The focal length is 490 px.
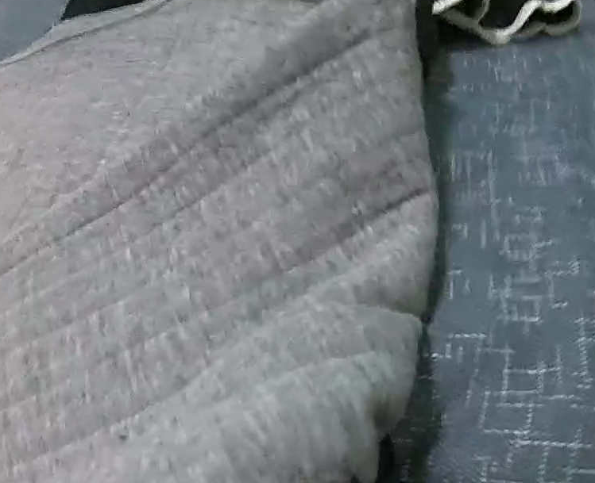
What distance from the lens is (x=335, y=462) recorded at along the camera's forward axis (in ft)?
0.292

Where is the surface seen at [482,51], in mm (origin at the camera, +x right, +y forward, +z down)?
(95, 232, -104)

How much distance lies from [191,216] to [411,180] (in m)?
0.071

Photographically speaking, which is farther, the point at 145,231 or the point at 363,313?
the point at 145,231

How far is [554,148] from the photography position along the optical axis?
0.175 m

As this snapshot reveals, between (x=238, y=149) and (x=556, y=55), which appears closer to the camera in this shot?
(x=238, y=149)

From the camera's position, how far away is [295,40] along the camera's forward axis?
17.2 centimetres

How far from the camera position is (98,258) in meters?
0.153

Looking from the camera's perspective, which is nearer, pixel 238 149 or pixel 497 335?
pixel 497 335

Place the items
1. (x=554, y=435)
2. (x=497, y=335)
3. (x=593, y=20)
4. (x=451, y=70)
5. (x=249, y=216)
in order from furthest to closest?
1. (x=593, y=20)
2. (x=451, y=70)
3. (x=249, y=216)
4. (x=497, y=335)
5. (x=554, y=435)

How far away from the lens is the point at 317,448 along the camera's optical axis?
8.9 centimetres

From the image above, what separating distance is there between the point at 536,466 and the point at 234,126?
0.141 metres

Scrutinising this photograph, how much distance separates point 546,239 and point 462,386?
0.198 feet

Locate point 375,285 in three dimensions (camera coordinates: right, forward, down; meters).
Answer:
(0.021, 0.133, 0.012)

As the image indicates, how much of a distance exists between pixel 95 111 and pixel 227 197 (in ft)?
0.325

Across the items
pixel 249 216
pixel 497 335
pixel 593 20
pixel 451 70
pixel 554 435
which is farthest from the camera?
pixel 593 20

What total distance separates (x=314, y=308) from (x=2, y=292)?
116 mm

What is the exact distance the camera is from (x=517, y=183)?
6.42 inches

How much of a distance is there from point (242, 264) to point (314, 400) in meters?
0.057

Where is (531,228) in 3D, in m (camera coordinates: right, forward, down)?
(0.076, 0.147, -0.006)

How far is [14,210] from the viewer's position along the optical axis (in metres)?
0.181

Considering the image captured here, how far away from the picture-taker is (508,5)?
22.5cm

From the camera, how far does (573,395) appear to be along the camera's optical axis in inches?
4.19
